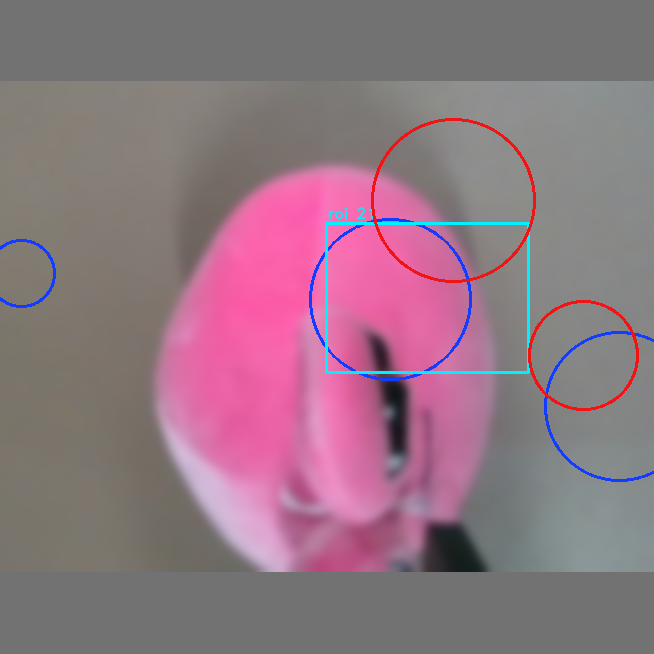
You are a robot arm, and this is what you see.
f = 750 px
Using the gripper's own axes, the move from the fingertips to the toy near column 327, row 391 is 3.1cm to the right, 3.0cm up and 4.2cm forward.
